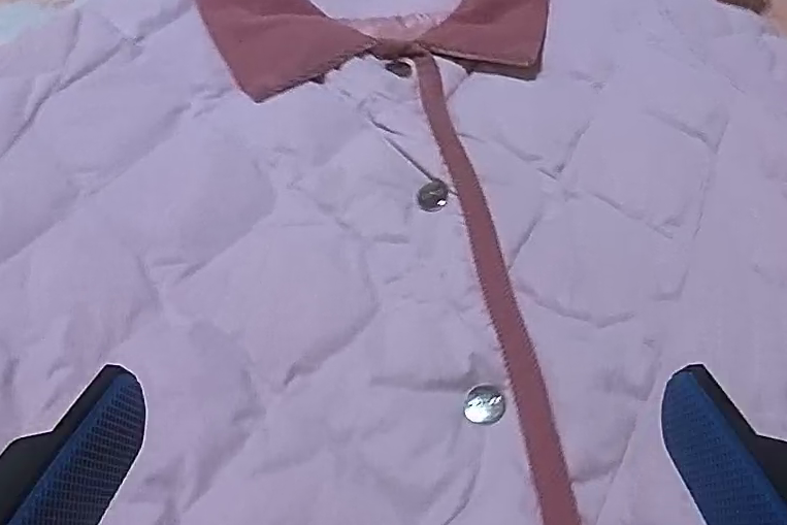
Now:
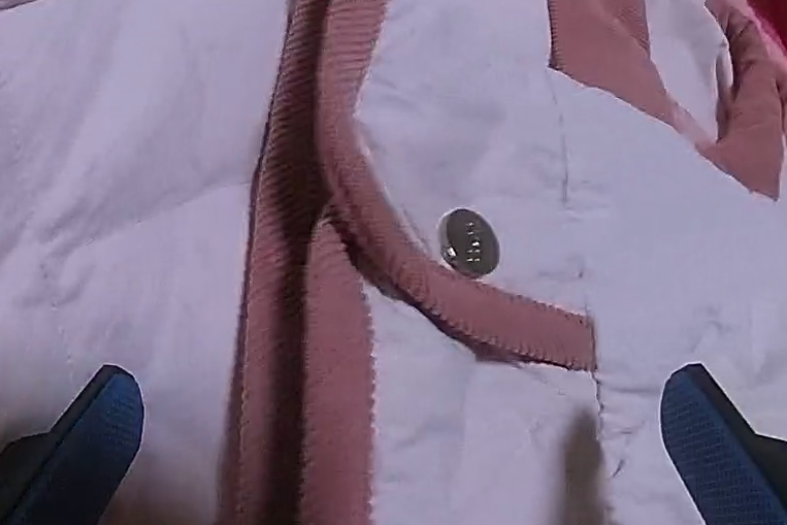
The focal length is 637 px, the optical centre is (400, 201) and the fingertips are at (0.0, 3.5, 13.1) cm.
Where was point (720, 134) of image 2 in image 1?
[459, 6]
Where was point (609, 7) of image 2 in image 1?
[265, 12]
